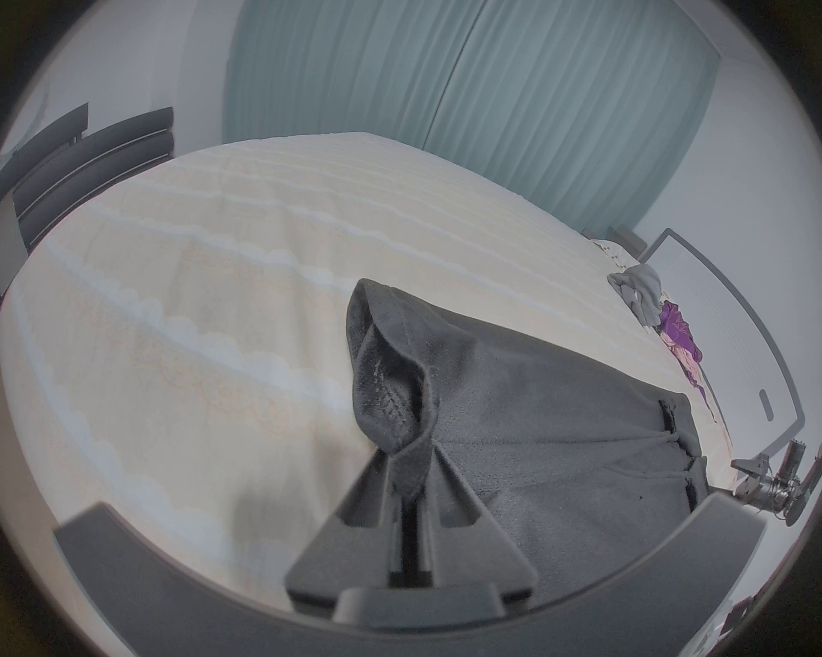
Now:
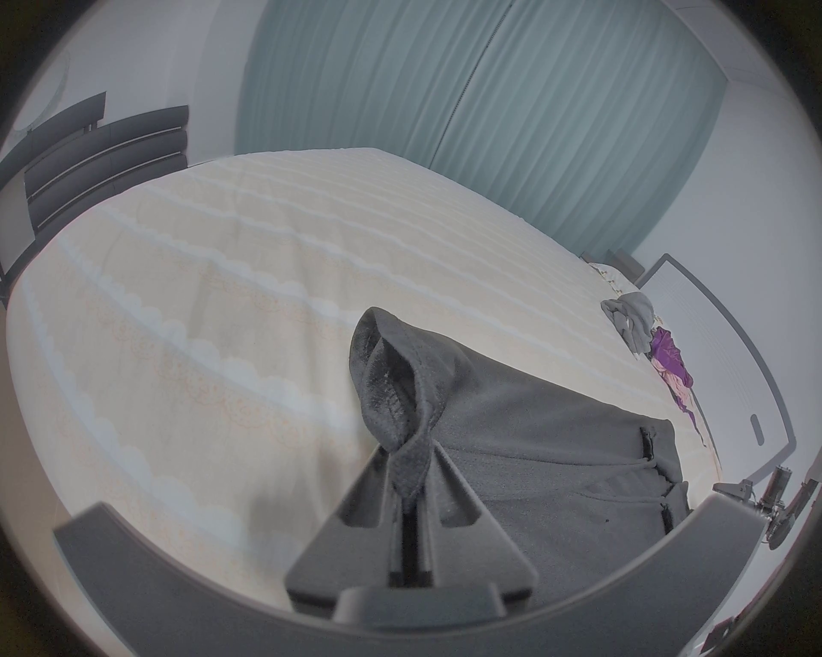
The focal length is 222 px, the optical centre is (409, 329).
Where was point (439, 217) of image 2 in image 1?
[437, 191]
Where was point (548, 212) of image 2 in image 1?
[546, 189]
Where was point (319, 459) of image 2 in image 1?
[314, 446]
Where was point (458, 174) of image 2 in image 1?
[453, 154]
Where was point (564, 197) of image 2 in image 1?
[561, 174]
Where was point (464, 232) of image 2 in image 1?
[464, 204]
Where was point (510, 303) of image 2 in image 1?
[519, 271]
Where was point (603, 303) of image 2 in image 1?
[609, 276]
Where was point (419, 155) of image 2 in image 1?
[411, 137]
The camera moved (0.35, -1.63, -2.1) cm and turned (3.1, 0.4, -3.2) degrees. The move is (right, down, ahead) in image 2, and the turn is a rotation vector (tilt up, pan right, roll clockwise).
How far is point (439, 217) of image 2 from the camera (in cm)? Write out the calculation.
Same point in image 1: (437, 191)
Lens distortion: too large to triangulate
Depth ≈ 42.4 cm
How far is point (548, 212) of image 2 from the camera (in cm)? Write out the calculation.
Same point in image 1: (546, 189)
Lens distortion: too large to triangulate
Depth ≈ 127.2 cm
